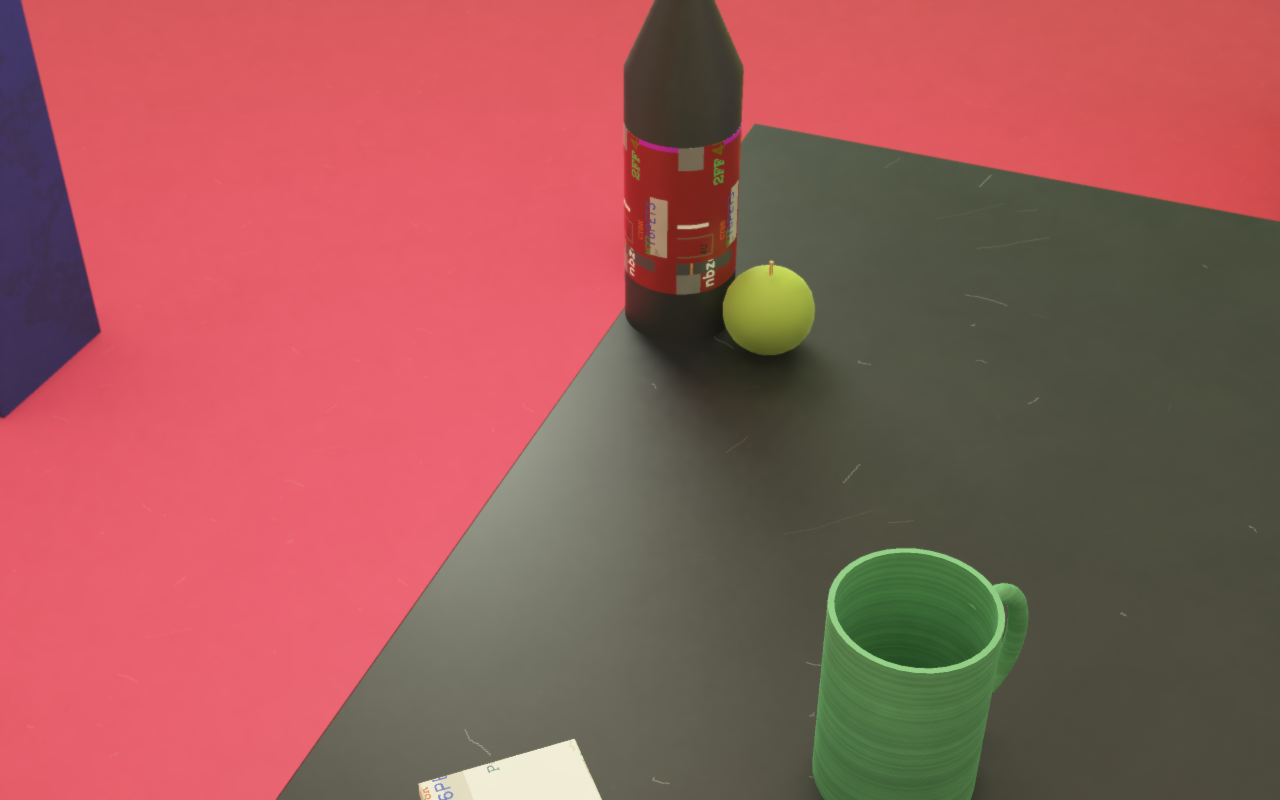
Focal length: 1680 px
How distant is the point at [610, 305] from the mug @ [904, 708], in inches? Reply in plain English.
The direct distance between the mug @ [904, 708] and the point at [610, 305] works out to 74.0 inches.
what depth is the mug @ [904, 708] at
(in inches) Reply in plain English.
The depth of the mug @ [904, 708] is 30.0 inches.
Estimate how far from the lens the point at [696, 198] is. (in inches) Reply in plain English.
The camera sees the point at [696, 198] at a depth of 42.2 inches.
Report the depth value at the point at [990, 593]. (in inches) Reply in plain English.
Looking through the camera, the point at [990, 593] is about 31.0 inches away.
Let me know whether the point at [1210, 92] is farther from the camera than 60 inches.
Yes
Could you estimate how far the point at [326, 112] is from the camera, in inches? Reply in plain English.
Measured from the camera, the point at [326, 112] is 122.4 inches away.
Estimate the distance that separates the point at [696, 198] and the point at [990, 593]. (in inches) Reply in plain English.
The estimated distance from the point at [990, 593] to the point at [696, 198] is 15.0 inches.
